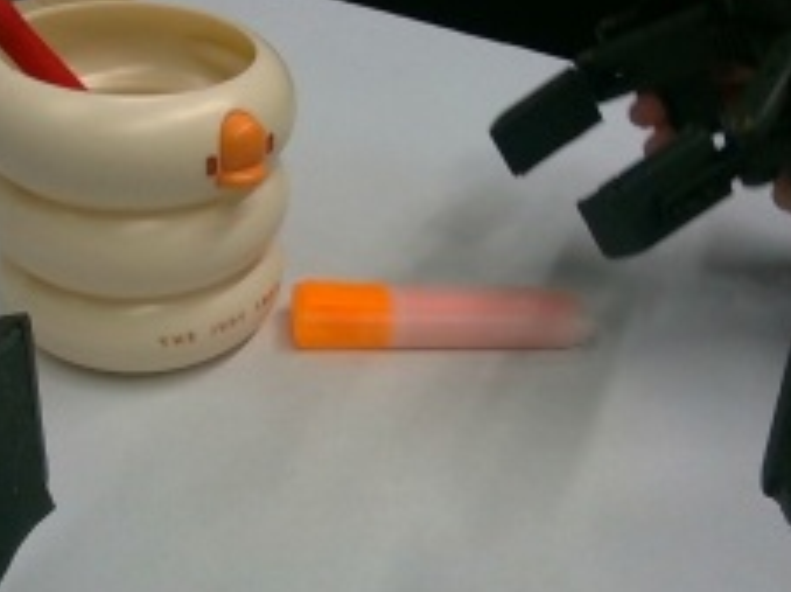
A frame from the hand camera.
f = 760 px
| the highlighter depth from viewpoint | 0.285 meters |
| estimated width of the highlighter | 0.023 meters |
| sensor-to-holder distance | 0.210 meters |
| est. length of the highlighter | 0.115 meters |
